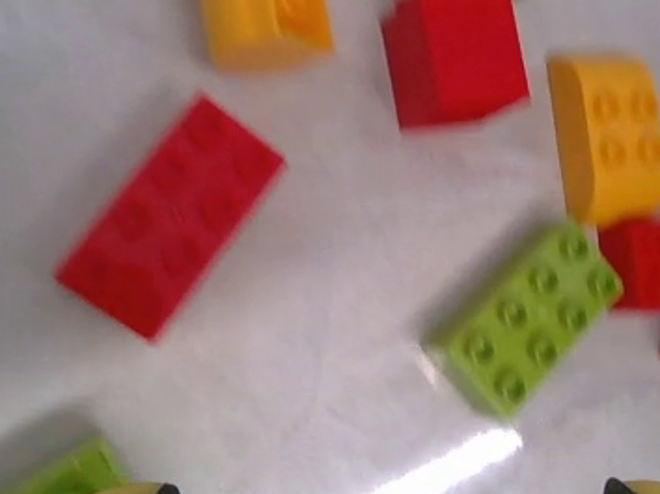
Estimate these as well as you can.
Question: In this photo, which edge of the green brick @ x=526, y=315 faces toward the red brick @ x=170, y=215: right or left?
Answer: Left.

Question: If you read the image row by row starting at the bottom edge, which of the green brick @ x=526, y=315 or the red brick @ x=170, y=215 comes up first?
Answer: The green brick.

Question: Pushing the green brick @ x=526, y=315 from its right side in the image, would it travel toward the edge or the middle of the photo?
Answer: The middle.

